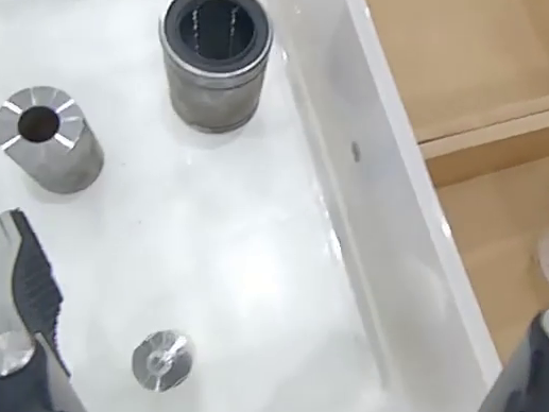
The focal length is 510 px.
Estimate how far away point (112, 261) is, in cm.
26.4
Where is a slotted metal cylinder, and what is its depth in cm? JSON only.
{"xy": [47, 139], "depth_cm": 23.9}
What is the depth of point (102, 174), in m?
0.276
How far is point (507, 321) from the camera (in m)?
0.282
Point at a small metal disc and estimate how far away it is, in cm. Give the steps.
Pixel: (164, 359)
Edges: (151, 335), (176, 386)
Apparent size = √((176 - 151)² + (386 - 335)²) = 57 px
Physical size ≈ 2.4 cm
Distance = focal length × physical size / apparent size = 510 × 2.4 / 57 = 21.5 cm
